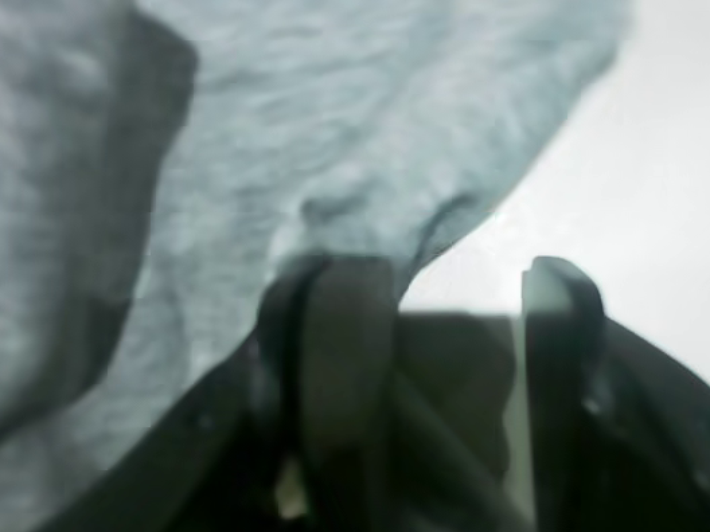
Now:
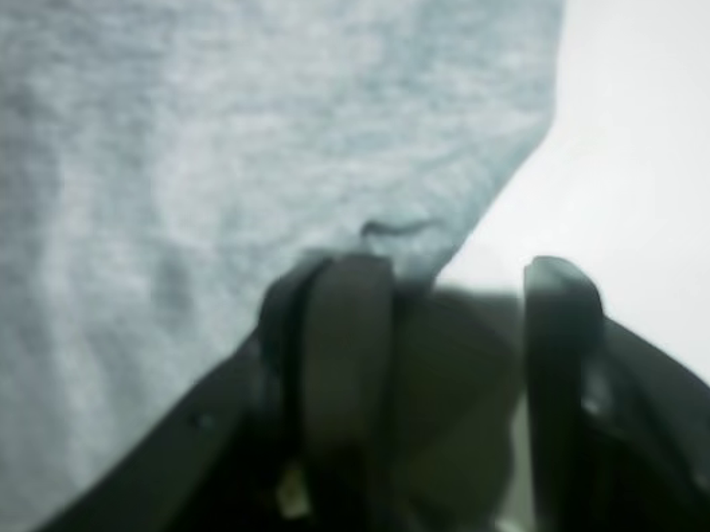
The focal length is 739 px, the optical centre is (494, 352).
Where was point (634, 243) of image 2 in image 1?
out of view
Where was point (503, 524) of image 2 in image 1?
out of view
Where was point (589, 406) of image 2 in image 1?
on the gripper
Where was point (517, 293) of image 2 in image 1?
hidden
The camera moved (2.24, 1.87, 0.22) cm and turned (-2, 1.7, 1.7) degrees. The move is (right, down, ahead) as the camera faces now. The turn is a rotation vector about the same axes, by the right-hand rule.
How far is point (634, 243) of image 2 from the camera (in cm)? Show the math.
In image 1: out of view, so can't triangulate
Estimated depth ≈ 12.9 cm
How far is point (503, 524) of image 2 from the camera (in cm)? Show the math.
In image 1: out of view, so can't triangulate
Estimated depth ≈ 12.1 cm
